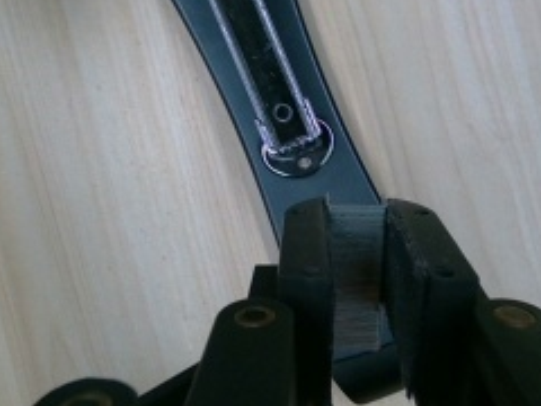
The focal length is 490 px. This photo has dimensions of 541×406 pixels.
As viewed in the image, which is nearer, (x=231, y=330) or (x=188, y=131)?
(x=231, y=330)

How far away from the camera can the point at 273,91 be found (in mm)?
171

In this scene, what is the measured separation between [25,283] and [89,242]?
0.109 ft

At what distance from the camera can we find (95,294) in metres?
0.22

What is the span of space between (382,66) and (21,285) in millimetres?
180

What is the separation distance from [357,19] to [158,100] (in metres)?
0.09

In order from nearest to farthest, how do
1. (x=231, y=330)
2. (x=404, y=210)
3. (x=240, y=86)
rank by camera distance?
(x=231, y=330) < (x=404, y=210) < (x=240, y=86)

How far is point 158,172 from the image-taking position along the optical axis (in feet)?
0.69

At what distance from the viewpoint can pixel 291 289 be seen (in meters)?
0.07

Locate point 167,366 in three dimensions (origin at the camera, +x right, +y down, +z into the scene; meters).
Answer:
(-0.044, 0.071, 0.215)

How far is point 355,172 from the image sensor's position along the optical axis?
0.19 meters

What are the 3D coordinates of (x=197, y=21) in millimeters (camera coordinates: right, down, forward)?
(-27, -69, 190)

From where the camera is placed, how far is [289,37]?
0.19 metres

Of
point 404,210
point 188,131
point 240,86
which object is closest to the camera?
point 404,210

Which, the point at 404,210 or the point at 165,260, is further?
the point at 165,260

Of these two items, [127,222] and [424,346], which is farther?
[127,222]

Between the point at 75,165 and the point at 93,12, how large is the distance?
64 mm

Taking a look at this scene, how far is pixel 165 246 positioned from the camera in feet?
0.70

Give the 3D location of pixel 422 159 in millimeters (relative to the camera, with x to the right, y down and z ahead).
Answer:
(64, -18, 200)

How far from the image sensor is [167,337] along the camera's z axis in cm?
21.5

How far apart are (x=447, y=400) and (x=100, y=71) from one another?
18.9 centimetres

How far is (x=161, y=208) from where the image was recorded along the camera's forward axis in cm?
21.2

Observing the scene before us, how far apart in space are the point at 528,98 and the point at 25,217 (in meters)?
0.22
